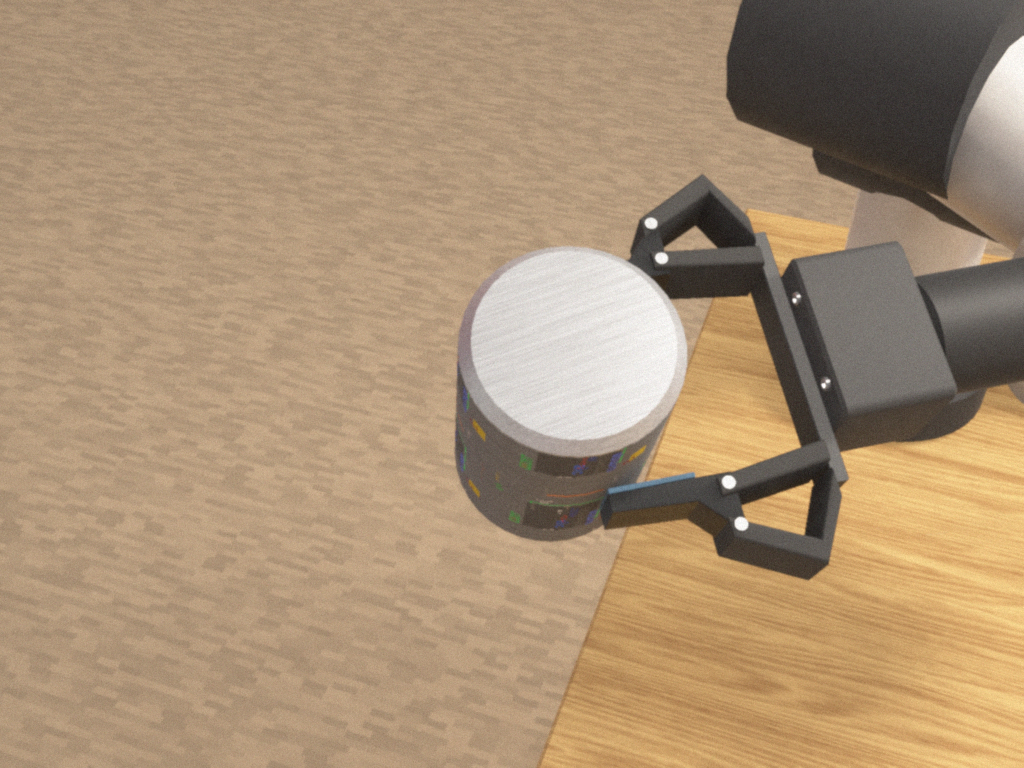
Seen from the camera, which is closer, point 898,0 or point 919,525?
point 898,0

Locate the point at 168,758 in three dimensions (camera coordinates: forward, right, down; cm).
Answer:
(149.2, -43.4, 47.3)

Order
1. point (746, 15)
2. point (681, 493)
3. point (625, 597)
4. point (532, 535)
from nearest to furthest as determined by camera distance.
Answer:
point (681, 493) → point (532, 535) → point (746, 15) → point (625, 597)

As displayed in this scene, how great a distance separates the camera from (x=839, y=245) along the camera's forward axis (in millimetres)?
843

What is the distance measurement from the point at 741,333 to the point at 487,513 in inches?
14.10

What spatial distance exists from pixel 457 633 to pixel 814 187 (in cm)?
139.3

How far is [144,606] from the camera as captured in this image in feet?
5.491

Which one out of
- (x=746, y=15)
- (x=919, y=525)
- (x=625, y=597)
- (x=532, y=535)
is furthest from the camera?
(x=919, y=525)

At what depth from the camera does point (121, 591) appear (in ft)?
5.556

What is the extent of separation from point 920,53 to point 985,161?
0.050 m

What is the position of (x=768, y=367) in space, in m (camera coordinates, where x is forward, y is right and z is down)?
(0.739, 0.161, -0.010)

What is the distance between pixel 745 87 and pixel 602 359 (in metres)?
0.199

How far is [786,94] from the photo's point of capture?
1.644ft

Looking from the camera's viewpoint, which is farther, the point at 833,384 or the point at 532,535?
the point at 532,535

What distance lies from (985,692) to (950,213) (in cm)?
23.6

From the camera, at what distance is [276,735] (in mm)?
1519

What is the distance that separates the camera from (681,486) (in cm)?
40.5

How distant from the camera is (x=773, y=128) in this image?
529 mm

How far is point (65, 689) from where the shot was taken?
1568mm

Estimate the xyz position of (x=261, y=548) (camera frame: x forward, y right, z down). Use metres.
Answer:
(1.757, -0.373, 0.245)

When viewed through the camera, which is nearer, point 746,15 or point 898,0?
point 898,0

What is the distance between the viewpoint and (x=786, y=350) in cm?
43.2

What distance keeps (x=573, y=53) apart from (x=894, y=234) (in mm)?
2519
